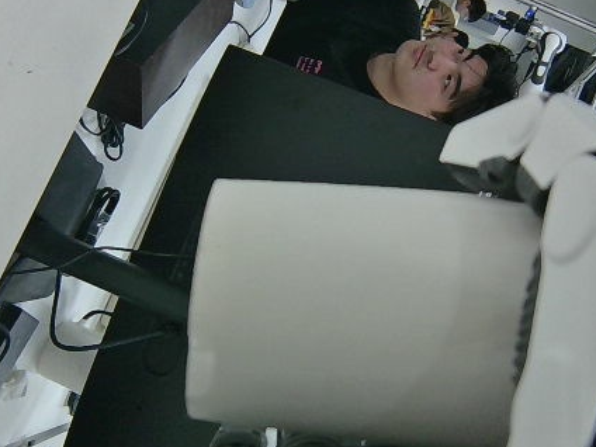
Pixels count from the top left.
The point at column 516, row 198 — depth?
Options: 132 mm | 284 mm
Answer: 132 mm
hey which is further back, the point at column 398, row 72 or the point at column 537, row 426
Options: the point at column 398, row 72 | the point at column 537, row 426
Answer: the point at column 398, row 72
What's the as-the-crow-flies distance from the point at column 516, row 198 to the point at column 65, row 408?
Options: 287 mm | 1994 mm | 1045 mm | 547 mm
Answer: 1045 mm
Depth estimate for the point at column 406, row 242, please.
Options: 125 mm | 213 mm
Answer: 125 mm
